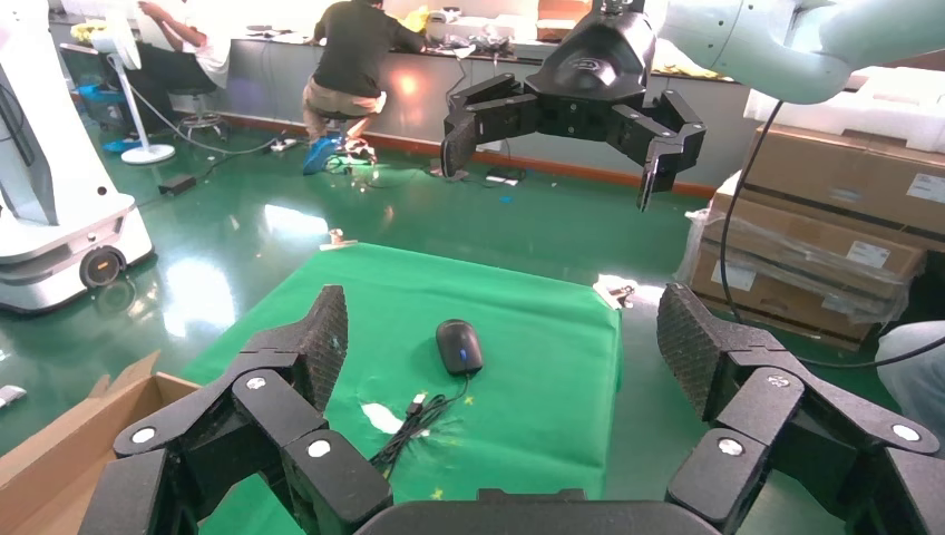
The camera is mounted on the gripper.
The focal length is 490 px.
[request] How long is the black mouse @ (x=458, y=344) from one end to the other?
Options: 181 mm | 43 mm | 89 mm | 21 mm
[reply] 89 mm
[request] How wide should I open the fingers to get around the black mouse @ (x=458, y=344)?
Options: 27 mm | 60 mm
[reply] 60 mm
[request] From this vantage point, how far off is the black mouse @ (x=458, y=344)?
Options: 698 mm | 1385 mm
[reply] 698 mm
